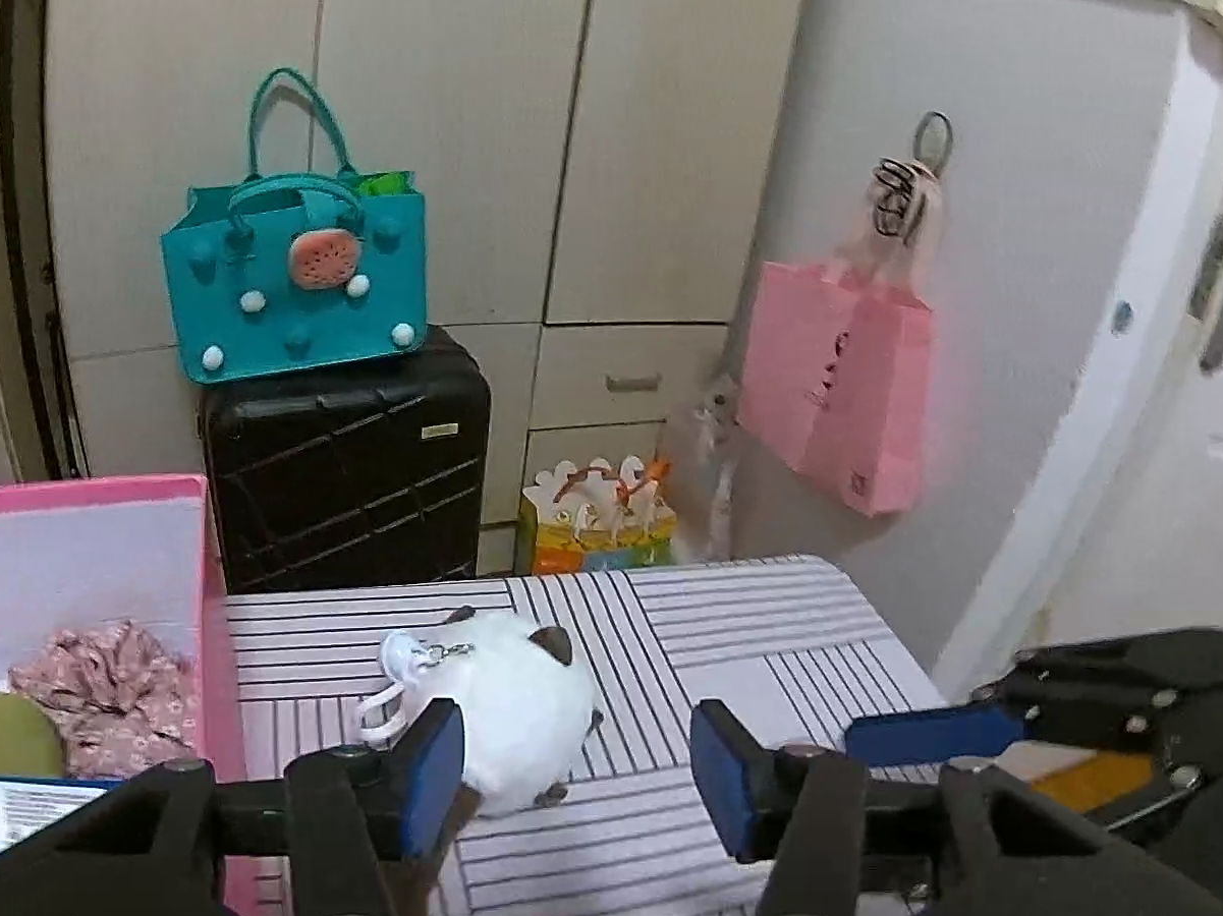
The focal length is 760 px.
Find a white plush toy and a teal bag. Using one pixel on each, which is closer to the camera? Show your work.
White plush toy: at (527, 702), depth ~ 27.7 cm
Teal bag: at (290, 271), depth ~ 74.5 cm
Depths: 27.7 < 74.5
Closer to the camera: white plush toy
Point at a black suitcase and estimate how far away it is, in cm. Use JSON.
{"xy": [341, 472], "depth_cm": 88.6}
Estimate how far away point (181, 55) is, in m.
0.698
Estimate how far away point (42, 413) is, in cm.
69.7
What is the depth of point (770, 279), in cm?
99.9
